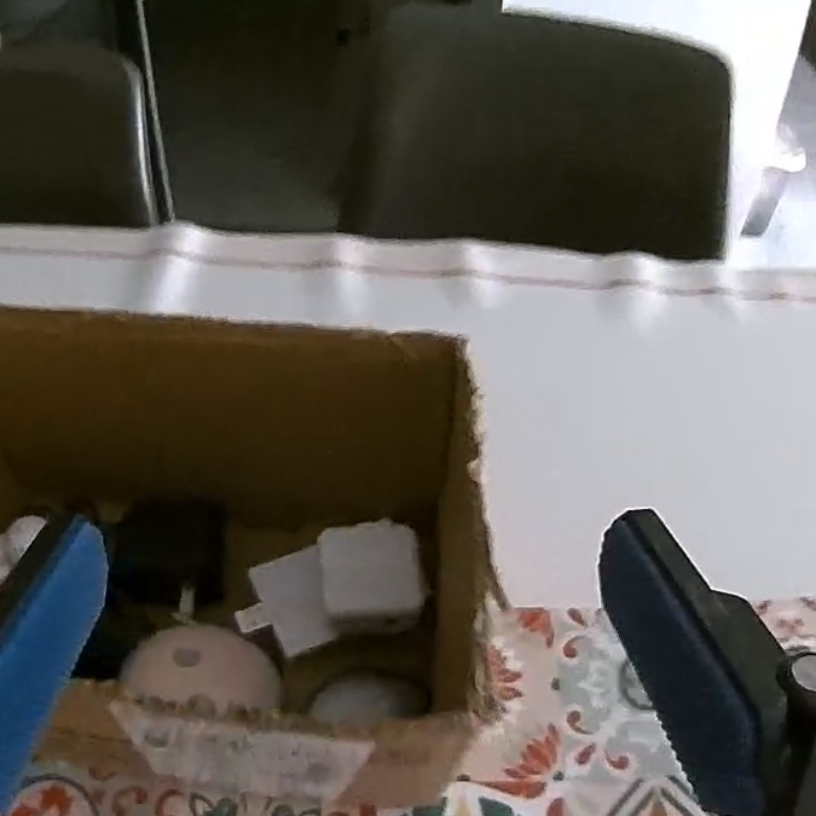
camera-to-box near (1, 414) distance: 13.2 inches
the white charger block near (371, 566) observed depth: 12.4 inches
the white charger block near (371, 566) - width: 1.7 inches
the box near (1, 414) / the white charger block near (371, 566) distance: 7.5 inches
